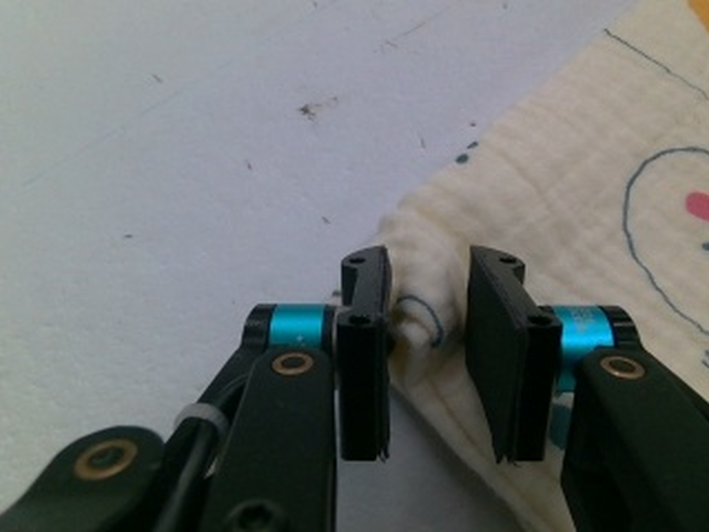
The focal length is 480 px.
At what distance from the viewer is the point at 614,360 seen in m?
0.07

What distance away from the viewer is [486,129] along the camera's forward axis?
140 millimetres

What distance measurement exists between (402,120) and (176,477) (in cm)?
12.2

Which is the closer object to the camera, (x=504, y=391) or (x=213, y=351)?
(x=504, y=391)

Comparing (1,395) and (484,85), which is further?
(484,85)

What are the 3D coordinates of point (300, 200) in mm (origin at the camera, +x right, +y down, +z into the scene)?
(-15, -19, 138)

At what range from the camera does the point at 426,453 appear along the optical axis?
0.10 m

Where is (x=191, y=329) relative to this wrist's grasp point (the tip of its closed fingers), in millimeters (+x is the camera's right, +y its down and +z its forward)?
(-56, 8, 8)

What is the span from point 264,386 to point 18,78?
17.8cm

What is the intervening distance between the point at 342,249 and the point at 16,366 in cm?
8.4

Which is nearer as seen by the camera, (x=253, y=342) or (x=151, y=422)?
(x=253, y=342)

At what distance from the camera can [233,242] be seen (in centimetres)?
13.2

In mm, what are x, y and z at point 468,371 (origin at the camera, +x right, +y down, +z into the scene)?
(22, 20, 91)

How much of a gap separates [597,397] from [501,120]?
0.10m

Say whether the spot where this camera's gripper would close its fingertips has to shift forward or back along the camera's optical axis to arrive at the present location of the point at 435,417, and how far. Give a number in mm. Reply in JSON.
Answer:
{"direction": "back", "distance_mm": 20}

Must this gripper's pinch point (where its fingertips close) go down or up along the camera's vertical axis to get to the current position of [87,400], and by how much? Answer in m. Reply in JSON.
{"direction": "down", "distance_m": 0.024}

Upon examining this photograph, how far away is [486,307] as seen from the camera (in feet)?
0.27

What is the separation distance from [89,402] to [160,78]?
11.3 centimetres

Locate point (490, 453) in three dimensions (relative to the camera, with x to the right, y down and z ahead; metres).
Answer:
(0.027, 0.038, 0.095)

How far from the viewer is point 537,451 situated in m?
0.07

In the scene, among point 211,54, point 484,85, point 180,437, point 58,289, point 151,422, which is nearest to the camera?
point 180,437

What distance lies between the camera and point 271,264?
0.13m

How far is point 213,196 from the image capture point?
0.464 feet

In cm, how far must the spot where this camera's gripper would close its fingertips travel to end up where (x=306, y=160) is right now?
5.9

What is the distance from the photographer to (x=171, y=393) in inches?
4.45

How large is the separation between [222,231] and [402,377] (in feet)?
0.23

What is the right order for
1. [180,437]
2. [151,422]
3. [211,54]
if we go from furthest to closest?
[211,54], [151,422], [180,437]
